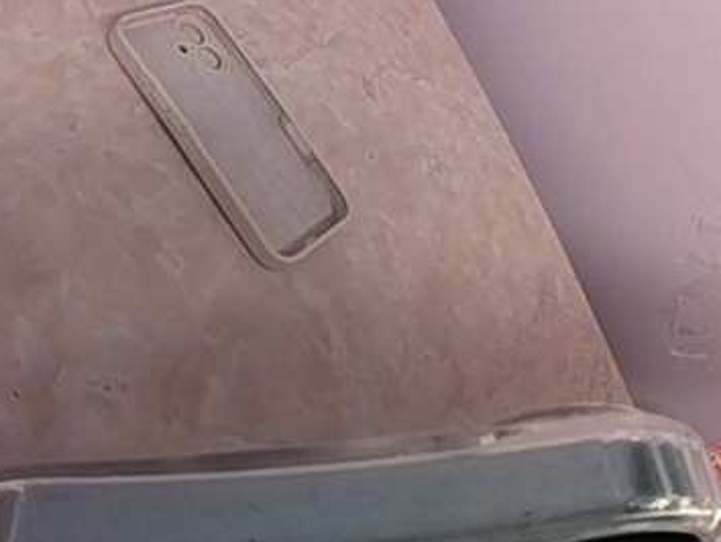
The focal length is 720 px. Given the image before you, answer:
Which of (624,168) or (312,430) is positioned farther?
(624,168)

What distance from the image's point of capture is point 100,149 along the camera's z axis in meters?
0.300

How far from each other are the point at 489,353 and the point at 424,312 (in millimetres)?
60

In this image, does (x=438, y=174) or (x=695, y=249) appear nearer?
(x=438, y=174)

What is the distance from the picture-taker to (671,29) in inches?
23.03

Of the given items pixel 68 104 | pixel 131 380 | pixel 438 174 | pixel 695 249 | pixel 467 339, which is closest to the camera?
pixel 131 380

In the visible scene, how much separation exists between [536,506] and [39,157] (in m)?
0.273

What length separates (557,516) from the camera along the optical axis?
0.052 meters

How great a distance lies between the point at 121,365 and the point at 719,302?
1.713ft

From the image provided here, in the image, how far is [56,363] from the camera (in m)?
0.245

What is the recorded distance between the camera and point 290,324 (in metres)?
0.337

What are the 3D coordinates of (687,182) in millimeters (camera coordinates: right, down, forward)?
(292, -78, 595)

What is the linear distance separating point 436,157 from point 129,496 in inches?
18.54

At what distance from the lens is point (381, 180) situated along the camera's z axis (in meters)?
0.445

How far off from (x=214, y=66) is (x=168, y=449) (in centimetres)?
21.3

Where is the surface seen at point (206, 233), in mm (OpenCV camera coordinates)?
(-71, -17, 326)

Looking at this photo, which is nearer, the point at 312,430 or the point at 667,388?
the point at 312,430

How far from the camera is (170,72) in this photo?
1.136 feet

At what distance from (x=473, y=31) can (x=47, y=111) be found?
52.6cm

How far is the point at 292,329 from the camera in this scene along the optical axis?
337 millimetres

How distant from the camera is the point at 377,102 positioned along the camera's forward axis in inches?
19.08

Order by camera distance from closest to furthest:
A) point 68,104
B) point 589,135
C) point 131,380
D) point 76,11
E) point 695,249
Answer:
point 131,380 < point 68,104 < point 76,11 < point 695,249 < point 589,135

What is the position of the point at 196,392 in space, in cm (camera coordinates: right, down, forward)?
(-6.6, 4.9, 28.5)
